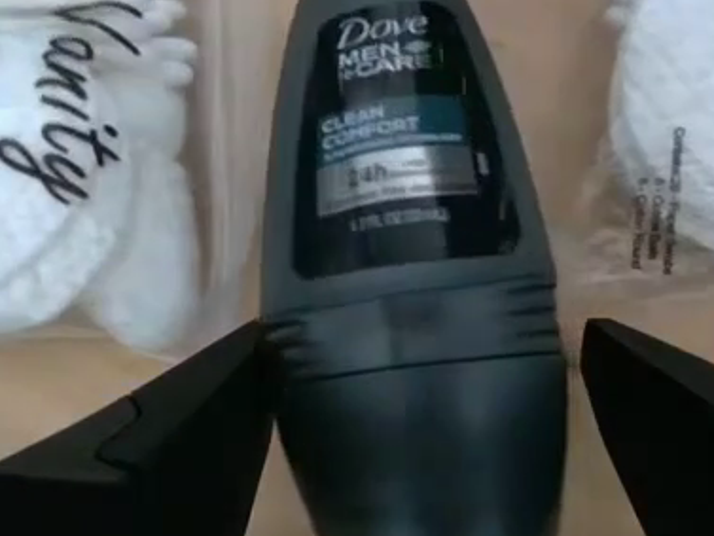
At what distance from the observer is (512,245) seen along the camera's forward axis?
0.088 metres

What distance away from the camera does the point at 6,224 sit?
0.111 m

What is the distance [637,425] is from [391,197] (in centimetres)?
4.8

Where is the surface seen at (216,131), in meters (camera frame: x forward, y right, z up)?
(0.129, -0.029, 0.029)

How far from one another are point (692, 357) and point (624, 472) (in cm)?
2.1

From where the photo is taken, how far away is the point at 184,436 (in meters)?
0.069

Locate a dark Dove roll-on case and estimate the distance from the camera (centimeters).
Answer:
(413, 222), 8.7 centimeters

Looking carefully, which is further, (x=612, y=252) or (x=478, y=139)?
(x=612, y=252)

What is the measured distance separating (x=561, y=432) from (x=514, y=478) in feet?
0.038

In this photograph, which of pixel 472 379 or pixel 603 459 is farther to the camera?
pixel 603 459

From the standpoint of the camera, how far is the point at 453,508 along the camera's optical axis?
0.267ft

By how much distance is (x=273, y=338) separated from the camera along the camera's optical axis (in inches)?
3.66

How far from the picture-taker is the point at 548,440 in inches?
3.36

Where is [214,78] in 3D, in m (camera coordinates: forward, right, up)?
(0.130, -0.030, 0.040)

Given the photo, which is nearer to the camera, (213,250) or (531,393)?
(531,393)

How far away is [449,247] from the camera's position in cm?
8.6

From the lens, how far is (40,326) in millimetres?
118
